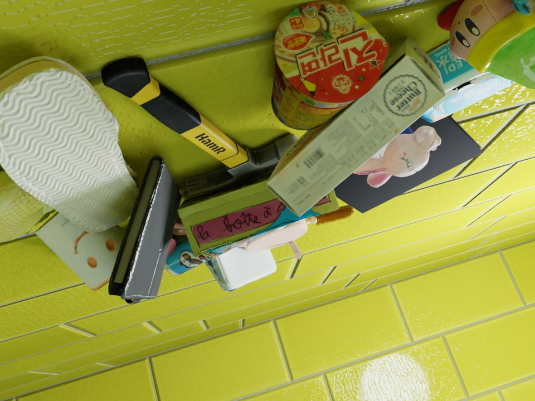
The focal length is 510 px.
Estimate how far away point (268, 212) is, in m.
0.719
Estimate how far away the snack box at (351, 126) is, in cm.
57.4
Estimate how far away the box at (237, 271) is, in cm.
103.3
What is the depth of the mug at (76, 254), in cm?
66.5
